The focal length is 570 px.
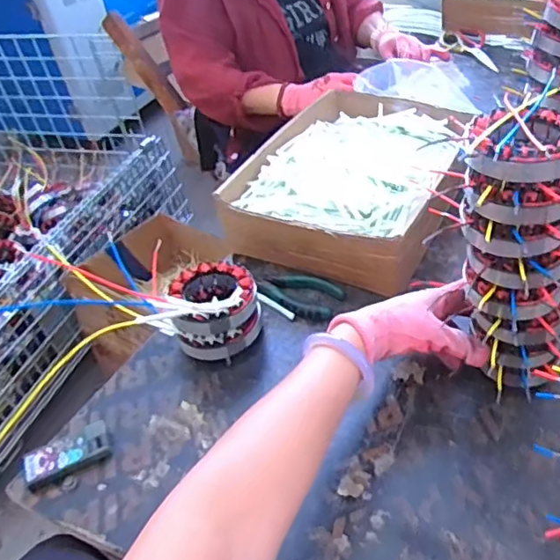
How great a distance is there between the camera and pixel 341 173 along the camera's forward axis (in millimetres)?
684

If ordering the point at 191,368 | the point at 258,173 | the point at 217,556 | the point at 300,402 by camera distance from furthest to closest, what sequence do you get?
the point at 258,173 → the point at 191,368 → the point at 300,402 → the point at 217,556

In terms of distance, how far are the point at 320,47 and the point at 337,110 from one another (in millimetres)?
368

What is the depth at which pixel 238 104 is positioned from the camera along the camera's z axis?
993 mm

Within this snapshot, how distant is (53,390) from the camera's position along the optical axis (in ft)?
4.025

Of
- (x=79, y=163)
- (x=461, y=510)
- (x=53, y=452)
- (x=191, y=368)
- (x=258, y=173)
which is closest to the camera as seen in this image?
(x=461, y=510)

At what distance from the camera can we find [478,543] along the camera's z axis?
447 mm

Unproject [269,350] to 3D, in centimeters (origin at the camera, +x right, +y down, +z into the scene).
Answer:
(-0.3, 7.0, 62.8)

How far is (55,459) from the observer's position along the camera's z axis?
0.565 metres

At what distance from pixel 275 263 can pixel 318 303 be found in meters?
0.090

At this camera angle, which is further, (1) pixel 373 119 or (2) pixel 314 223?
(1) pixel 373 119

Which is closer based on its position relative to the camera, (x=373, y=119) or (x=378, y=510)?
(x=378, y=510)

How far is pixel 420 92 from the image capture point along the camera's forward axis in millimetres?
816

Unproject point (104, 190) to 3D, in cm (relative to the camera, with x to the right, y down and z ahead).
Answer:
(-36.1, -20.6, 131.1)

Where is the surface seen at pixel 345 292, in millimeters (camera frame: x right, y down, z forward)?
(82, 11, 664)

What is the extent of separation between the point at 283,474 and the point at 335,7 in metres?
1.002

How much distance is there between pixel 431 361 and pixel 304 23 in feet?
2.566

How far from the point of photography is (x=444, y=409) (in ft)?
1.748

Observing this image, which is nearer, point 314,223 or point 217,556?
point 217,556

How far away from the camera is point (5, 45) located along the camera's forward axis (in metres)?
1.364

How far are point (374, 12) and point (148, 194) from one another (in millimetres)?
678

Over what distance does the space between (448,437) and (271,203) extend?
13.20 inches

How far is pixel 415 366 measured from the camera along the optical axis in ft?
1.879
